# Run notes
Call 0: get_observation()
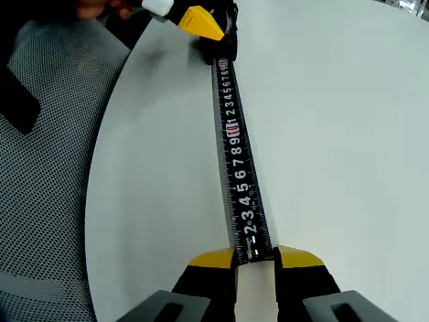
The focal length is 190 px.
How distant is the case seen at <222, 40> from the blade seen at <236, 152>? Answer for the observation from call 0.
roughly 13.7 cm
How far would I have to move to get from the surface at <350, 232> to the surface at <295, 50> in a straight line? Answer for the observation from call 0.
roughly 22.7 cm
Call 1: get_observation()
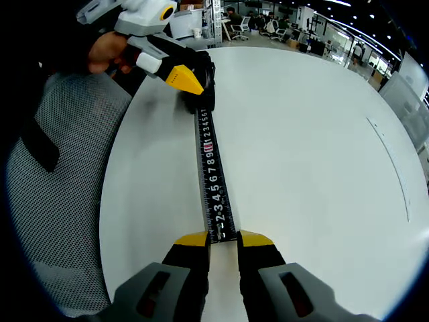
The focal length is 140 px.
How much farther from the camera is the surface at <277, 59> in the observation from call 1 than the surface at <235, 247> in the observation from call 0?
22.8 cm
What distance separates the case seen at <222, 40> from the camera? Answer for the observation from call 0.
roughly 19.0 cm
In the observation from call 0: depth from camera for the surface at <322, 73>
roughly 18.4 cm
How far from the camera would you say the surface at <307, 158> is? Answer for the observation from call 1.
roughly 16.0 cm
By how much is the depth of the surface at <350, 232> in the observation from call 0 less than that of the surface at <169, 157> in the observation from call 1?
6.0 cm
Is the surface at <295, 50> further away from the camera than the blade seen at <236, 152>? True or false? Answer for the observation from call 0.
true
